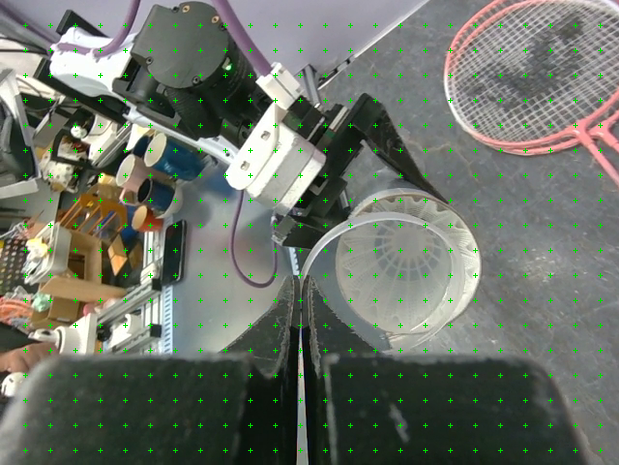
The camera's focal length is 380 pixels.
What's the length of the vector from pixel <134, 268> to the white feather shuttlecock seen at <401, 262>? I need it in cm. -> ~269.1 centimetres
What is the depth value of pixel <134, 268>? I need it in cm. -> Somewhere near 256.4 centimetres.
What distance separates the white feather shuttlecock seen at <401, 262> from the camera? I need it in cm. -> 17.7 centimetres or so.
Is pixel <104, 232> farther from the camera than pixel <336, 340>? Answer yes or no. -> Yes
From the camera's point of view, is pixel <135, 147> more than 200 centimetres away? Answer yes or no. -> No
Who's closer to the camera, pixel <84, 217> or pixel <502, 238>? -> Pixel <502, 238>.
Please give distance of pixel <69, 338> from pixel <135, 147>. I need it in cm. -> It's about 51.4 centimetres.
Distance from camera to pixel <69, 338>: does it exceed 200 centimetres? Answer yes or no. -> No
